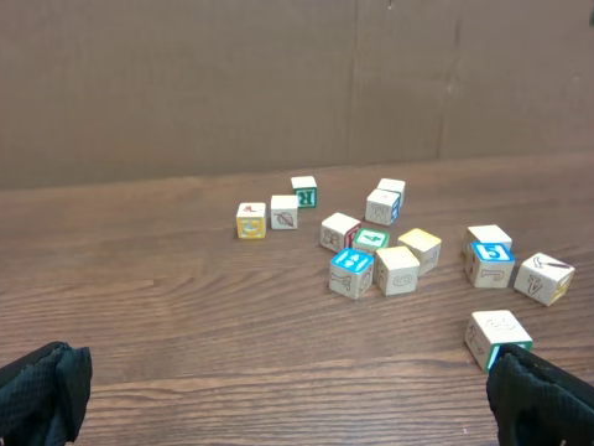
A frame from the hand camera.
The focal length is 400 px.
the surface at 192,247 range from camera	443 millimetres
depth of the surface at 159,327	334 millimetres
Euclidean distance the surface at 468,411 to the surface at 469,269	155 millimetres
